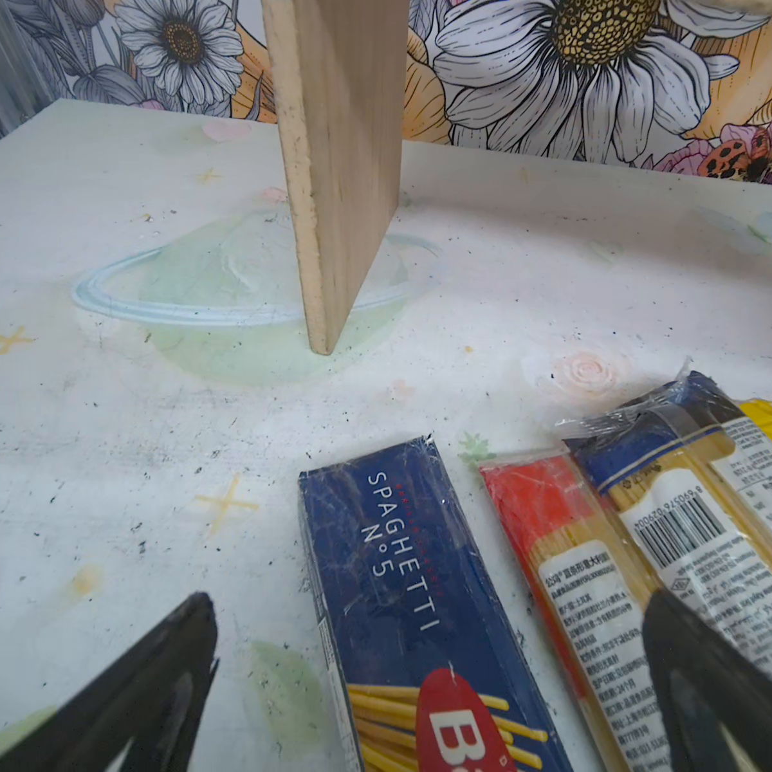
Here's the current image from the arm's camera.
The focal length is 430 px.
[INFO] the dark blue Barilla pack at <441, 703> observed depth (mm): 152
[INFO] fingertip-to-dark blue Barilla pack at <441, 703> lateral offset (mm; positive means left): -4
[INFO] Wrist camera up/down from the gripper axis toward the dark blue Barilla pack at <441, 703>: down
